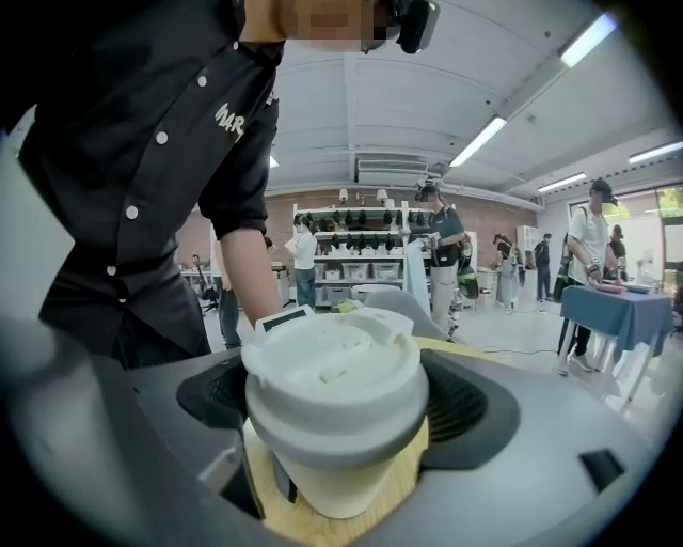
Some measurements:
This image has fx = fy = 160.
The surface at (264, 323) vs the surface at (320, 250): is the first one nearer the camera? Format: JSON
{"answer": true}
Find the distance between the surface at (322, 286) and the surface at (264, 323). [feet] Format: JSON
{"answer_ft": 9.4}
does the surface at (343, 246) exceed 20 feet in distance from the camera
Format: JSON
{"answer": false}
